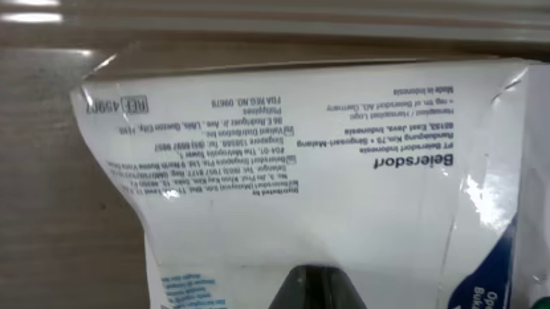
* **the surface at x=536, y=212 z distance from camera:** 9 cm
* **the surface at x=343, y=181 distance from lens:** 9 cm
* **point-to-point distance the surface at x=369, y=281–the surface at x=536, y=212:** 4 cm
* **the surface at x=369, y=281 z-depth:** 10 cm
